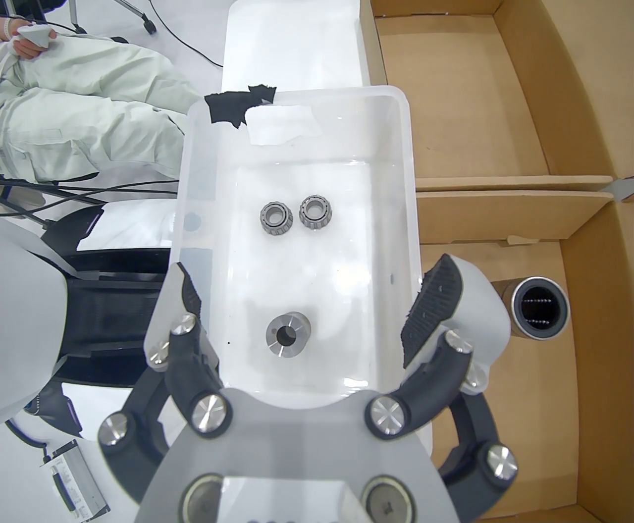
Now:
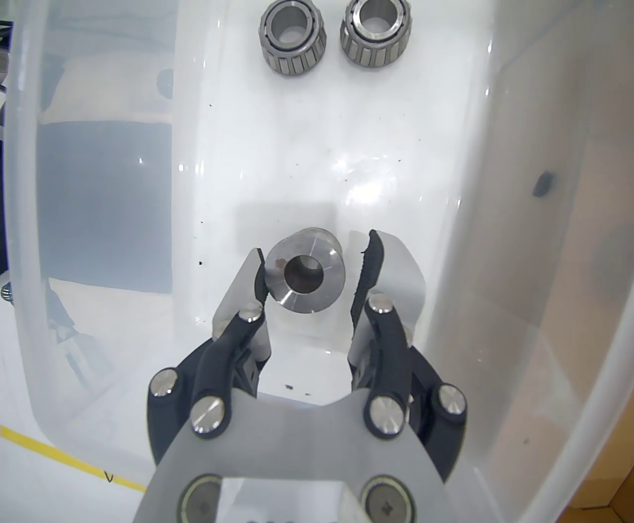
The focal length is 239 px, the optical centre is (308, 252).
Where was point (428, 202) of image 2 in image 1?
[355, 291]
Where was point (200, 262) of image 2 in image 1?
[228, 342]
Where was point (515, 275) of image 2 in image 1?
[392, 322]
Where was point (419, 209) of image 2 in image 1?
[351, 295]
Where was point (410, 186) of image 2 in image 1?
[344, 283]
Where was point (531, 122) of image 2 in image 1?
[387, 250]
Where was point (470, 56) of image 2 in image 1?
[362, 218]
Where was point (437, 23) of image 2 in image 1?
[344, 205]
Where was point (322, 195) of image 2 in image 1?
[298, 293]
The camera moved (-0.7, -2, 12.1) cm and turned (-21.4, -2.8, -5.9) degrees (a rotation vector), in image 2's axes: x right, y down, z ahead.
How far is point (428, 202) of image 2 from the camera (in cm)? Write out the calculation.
In image 1: (355, 291)
Lens distortion: small
With the camera's turn undone = (355, 291) rotated by (21.4, 2.8, 5.9) degrees = (368, 206)
Parallax in x = 368 - 428 = -60 px
Pixels from centre = 368 - 308 = 60 px
Depth = (focal length * move right - pixels from centre * move ahead) / parallax = (239 * (-0.7) - 60 * 12.1) / (-60) = (-167.3 - 726) / (-60) = -893.3 / (-60) = 14.9 cm
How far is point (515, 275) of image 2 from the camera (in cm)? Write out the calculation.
In image 1: (392, 322)
Lens distortion: too large to triangulate
Depth by eye ≈ 9.9 cm
